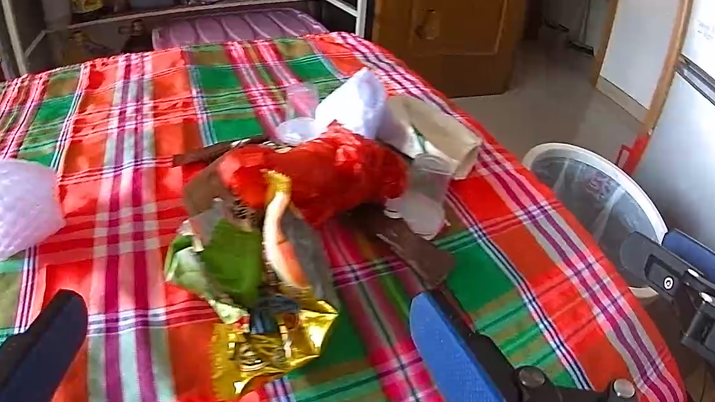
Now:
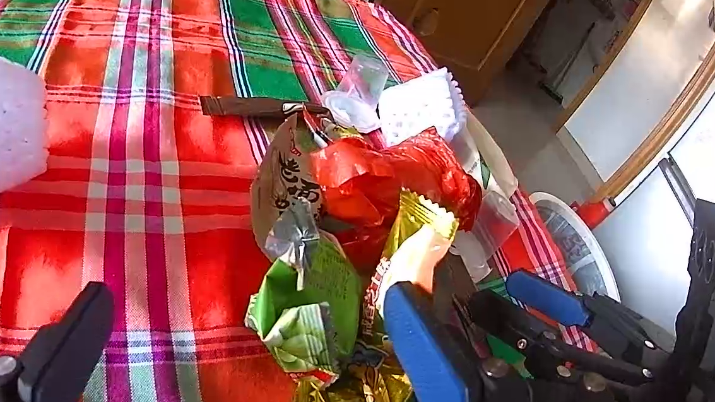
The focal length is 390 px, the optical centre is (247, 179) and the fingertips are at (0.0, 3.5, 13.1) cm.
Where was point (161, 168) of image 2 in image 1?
[143, 209]
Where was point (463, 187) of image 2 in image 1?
[355, 157]
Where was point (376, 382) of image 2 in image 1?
[296, 323]
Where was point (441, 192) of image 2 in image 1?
[332, 168]
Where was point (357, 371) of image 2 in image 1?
[276, 316]
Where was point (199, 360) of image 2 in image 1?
[168, 324]
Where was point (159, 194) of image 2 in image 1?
[142, 226]
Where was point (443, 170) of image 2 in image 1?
[336, 150]
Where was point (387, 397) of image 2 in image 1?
[306, 334]
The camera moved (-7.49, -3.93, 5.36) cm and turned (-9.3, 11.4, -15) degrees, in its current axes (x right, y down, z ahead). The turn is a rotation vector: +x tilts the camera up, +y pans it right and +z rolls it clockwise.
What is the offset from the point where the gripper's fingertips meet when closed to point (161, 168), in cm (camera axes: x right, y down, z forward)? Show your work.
In image 1: (143, 209)
Lens distortion: small
With the camera's turn undone = (143, 209) rotated by (9.3, -11.4, 15) degrees = (58, 105)
Disparity in x = 58 - 161 = -103 px
Pixels from centre = 58 - 247 = -189 px
Depth = (focal length * move right - pixels from centre * move ahead) / disparity = (390 * (-7.49) - (-189) * 5.36) / (-103) = (-2921.1 - (-1013.04)) / (-103) = -1908.06 / (-103) = 18.5 cm
Right of the camera = (x - centre x) * depth / focal length = (161 - 247) * 18.5 / 390 = -4.1 cm
Down from the camera = (y - centre y) * depth / focal length = (168 - 179) * 18.5 / 390 = -0.5 cm
Offset = (right, down, depth) - fingertips = (-4.1, -0.5, 18.5) - (0.0, 3.5, 13.1) = (-4.1, -4.0, 5.4) cm
Would closing now pinch that exact spot? no
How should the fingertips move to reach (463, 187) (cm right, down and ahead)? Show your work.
In image 1: (355, 157)
Lens distortion: too large to triangulate
Estimated depth ≈ 15.8 cm
Right of the camera ≈ 9.8 cm
Down from the camera ≈ 0.3 cm
Offset = (right, down, depth) - fingertips = (9.8, 0.3, 15.8) - (0.0, 3.5, 13.1) = (9.8, -3.2, 2.7) cm
Would closing now pinch that exact spot? no
